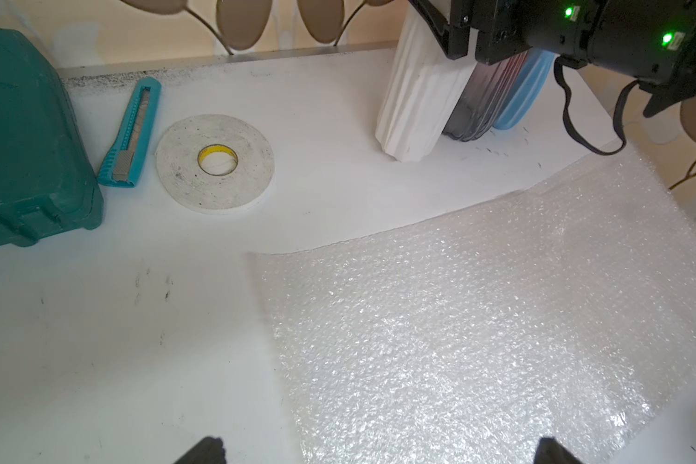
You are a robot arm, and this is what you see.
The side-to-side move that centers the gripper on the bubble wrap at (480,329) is 12.1 cm right.
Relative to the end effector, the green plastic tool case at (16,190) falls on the left.
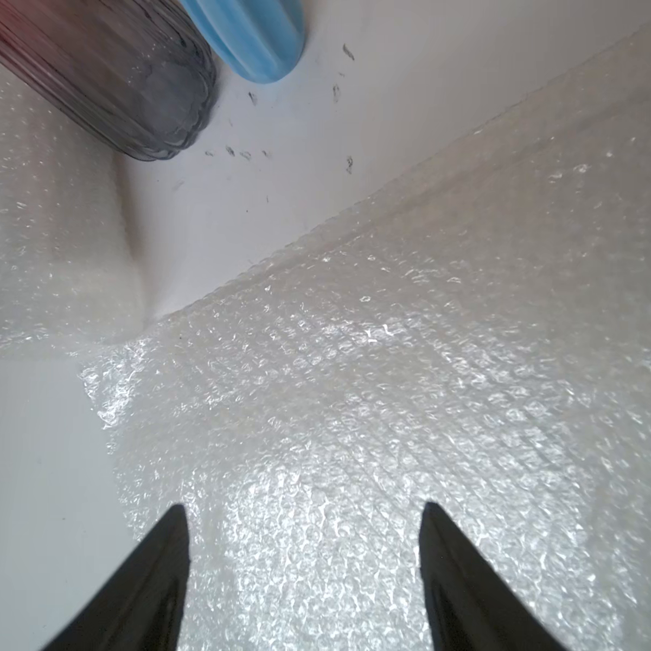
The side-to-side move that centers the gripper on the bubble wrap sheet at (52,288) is 15.7 cm left.
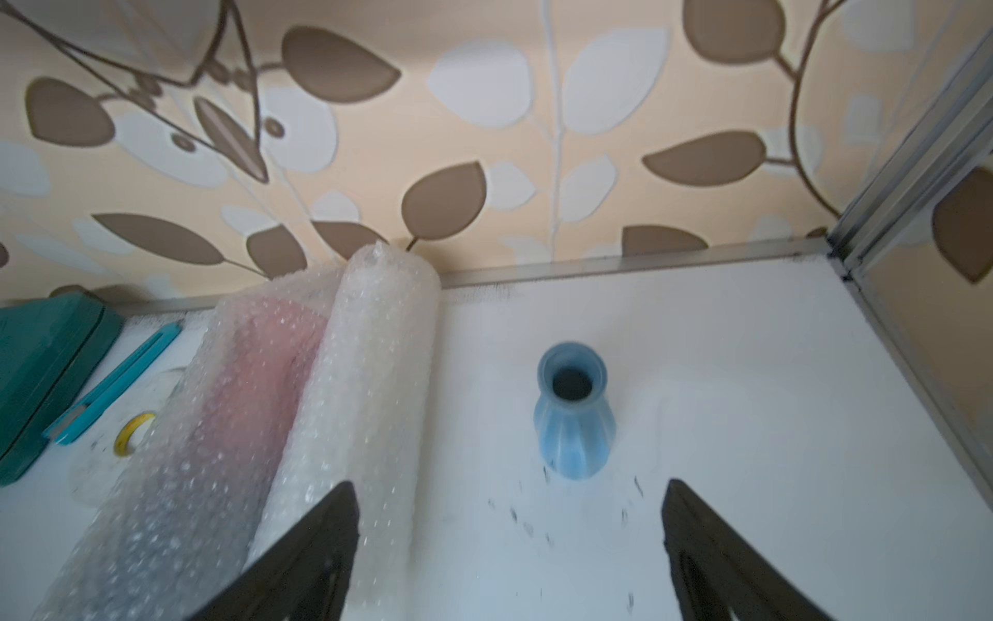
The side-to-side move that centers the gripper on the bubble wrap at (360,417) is 10.1 cm left.
